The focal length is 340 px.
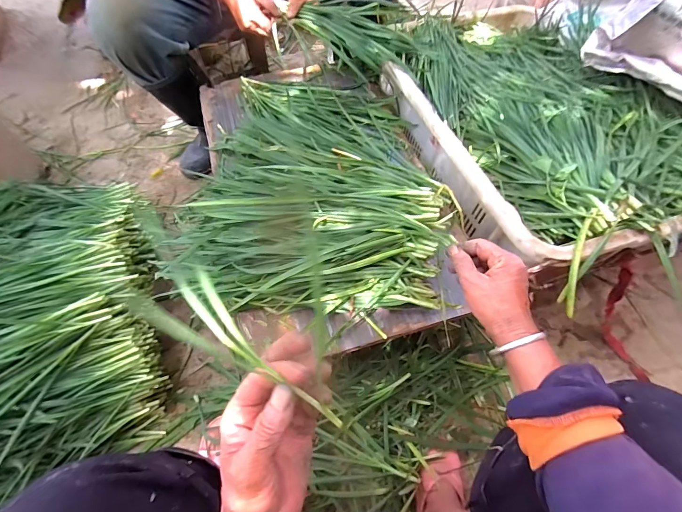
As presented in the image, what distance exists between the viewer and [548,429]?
318 mm

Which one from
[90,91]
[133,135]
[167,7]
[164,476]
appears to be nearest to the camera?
[164,476]

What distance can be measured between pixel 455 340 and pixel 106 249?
758 mm

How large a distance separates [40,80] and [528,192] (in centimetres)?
178.8

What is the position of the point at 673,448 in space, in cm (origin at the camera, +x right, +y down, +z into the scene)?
(31.6, 18.3, 33.2)

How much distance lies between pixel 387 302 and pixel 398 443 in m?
0.307

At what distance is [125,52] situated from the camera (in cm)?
67.4

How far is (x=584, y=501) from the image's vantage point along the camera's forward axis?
0.285 meters

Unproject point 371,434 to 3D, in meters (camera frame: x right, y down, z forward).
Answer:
(0.053, 0.319, 0.612)

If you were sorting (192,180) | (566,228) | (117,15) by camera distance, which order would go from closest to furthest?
(566,228), (117,15), (192,180)

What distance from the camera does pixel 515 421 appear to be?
0.355 m

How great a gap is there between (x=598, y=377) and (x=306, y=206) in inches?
16.24

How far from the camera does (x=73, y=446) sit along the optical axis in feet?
2.040

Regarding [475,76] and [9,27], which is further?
[9,27]

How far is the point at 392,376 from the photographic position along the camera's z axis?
68.6 centimetres

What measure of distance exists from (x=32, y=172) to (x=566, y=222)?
1.390 m

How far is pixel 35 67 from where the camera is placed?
136.1 cm

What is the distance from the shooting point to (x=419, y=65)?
2.404 feet

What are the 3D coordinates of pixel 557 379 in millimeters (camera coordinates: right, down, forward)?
(204, 116, 326)

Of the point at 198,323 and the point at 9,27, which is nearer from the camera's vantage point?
the point at 198,323

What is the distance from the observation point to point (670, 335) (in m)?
0.838

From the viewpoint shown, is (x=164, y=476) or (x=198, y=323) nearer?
(x=164, y=476)

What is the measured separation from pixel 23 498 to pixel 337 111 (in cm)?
73.9
